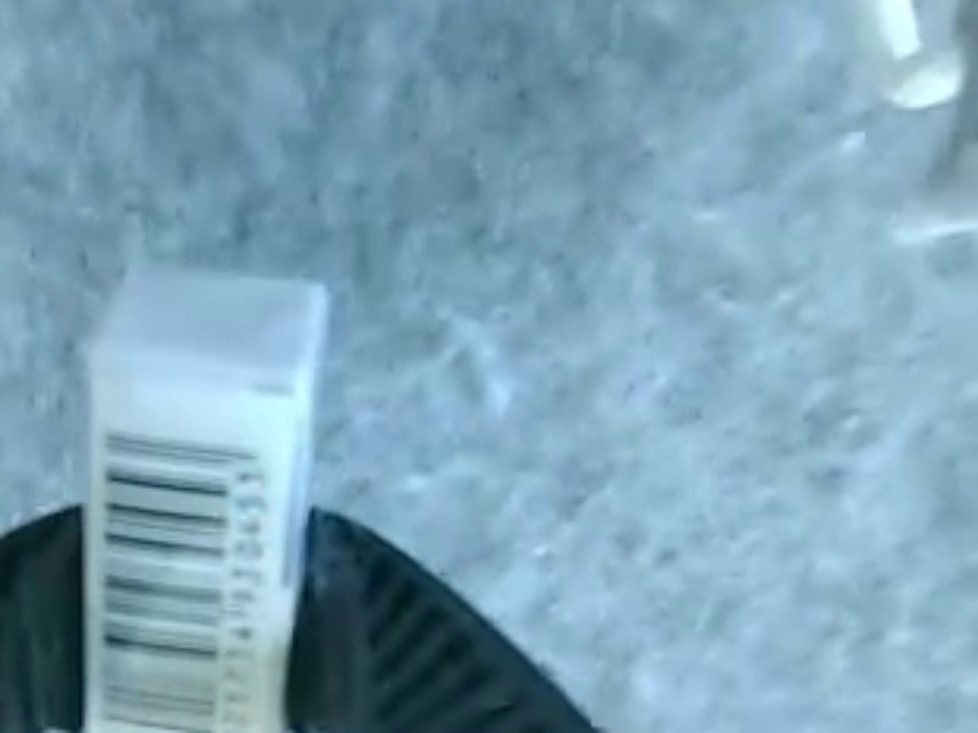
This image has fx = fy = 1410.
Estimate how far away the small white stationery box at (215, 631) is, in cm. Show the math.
Physical span ~ 1.7 cm
Opposite edges: (85, 619), (291, 638)
Span in pixels = sqrt((291 - 85)**2 + (638 - 619)**2) = 207 px
Depth = focal length * physical span / span in pixels = 1410 * 1.7 / 207 = 11.6 cm
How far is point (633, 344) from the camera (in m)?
0.18
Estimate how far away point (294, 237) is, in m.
0.17
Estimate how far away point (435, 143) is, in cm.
17.7
